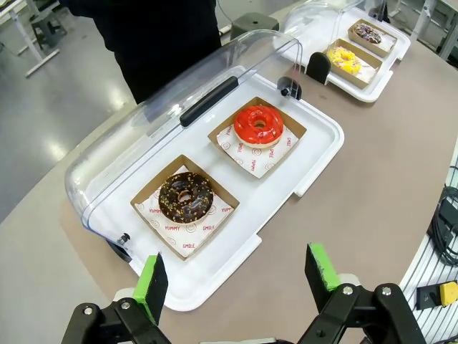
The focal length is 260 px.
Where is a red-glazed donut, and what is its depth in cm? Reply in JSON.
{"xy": [258, 125], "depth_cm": 50.9}
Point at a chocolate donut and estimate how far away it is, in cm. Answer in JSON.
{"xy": [189, 184], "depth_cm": 43.4}
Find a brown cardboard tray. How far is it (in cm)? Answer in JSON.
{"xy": [182, 160], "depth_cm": 46.3}
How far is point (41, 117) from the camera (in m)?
1.82
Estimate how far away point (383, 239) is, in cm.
40.5
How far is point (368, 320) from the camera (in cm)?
8.5
